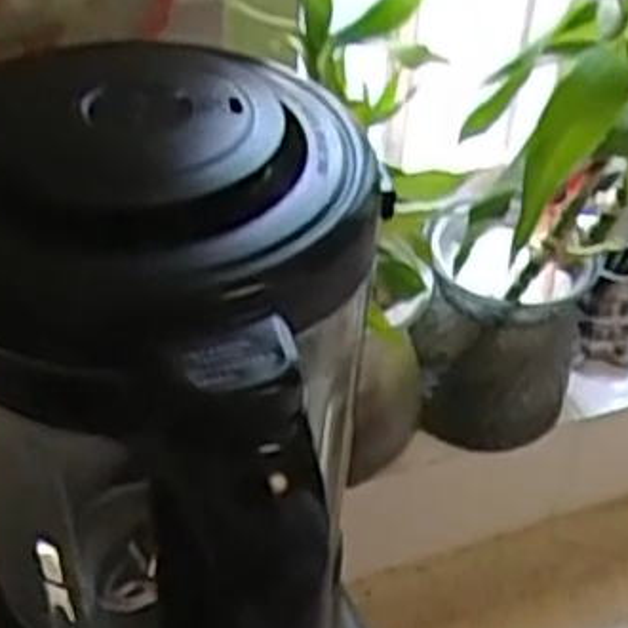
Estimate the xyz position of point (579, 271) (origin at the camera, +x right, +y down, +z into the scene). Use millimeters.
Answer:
(150, -24, 675)

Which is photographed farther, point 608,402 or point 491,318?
point 608,402

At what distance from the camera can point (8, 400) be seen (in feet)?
1.15

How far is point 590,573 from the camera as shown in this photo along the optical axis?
80.9 centimetres

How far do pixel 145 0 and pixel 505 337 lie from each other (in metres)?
0.30

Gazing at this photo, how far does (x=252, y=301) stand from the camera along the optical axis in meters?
0.33

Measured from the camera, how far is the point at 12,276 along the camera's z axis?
33.6 centimetres

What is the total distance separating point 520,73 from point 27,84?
0.29m

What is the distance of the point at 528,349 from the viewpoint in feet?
2.26

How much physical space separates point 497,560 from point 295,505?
1.610 ft

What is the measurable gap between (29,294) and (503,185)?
10.78 inches

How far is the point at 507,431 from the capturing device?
0.71 m

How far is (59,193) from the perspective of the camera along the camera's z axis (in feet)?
1.10

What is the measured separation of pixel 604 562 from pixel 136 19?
0.52 m

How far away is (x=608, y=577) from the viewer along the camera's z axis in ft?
2.66

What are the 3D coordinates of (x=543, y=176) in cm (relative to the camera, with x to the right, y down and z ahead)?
(9.7, -5.8, 51.0)

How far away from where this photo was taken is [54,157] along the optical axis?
13.51 inches

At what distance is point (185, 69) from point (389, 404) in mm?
329

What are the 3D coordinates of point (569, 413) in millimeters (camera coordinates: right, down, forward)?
(163, 64, 755)
